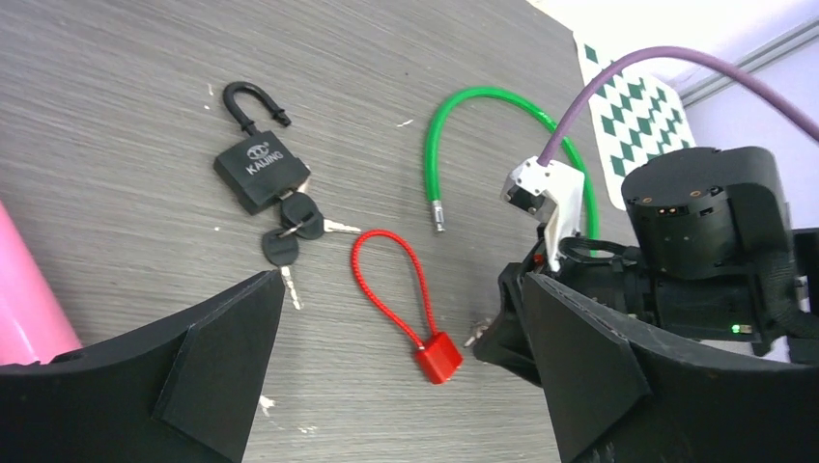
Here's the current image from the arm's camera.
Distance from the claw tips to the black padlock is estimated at 202 mm.
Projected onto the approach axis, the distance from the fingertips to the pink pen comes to 13 mm.
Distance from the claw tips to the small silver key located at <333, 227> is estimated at 211 mm.
